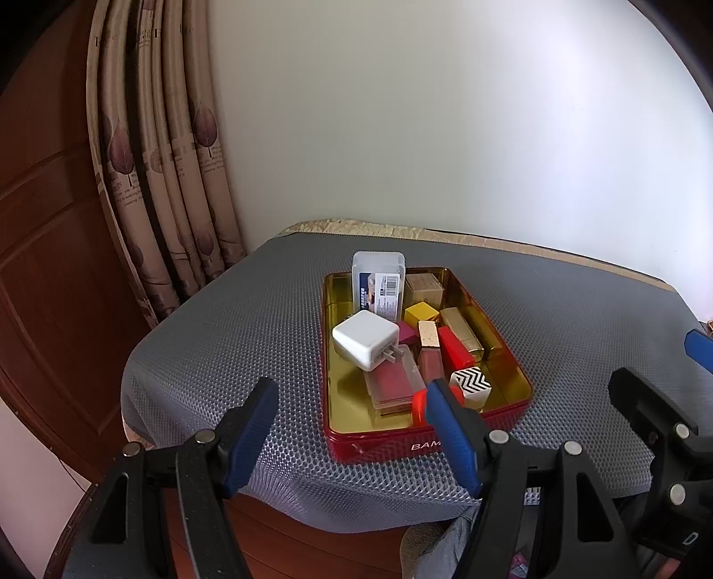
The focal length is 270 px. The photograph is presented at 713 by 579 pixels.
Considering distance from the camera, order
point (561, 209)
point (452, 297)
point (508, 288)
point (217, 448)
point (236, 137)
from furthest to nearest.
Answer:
point (236, 137)
point (561, 209)
point (508, 288)
point (452, 297)
point (217, 448)

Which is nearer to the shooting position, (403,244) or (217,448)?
(217,448)

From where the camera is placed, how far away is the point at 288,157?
2.178 feet

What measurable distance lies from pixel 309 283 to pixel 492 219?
1.530ft

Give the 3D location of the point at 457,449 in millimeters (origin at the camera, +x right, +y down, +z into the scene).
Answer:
(35, 47, 78)

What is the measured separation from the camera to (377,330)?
256 millimetres

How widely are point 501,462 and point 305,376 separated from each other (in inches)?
9.57

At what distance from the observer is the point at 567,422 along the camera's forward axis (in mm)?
198

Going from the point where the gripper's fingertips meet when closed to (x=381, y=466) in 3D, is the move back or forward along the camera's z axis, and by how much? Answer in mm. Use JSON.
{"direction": "forward", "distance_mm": 72}

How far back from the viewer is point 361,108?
1.741ft

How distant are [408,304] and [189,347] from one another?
0.303 meters

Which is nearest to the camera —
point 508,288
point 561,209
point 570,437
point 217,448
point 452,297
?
point 217,448

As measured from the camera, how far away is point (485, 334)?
0.894ft

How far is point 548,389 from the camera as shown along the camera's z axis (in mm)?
238

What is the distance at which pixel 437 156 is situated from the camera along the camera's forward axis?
1.788ft

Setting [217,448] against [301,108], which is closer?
[217,448]

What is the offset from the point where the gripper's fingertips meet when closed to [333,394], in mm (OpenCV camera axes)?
(-19, 51, 129)

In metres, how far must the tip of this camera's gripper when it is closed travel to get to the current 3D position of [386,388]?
0.125

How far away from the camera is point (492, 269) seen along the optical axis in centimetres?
46.0

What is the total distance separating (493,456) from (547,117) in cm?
69.2

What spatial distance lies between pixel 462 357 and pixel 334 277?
0.626 feet

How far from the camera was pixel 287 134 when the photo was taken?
62.3 cm

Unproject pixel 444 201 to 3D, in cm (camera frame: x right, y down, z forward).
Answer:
(22.1, -25.5, 60.5)

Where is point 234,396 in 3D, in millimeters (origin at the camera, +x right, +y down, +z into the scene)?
(-127, 95, 262)

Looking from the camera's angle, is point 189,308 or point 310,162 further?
point 310,162

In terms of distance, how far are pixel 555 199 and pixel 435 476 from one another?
0.653 m

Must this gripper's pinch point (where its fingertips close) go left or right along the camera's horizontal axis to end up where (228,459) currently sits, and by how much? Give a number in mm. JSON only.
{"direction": "left", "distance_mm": 36}
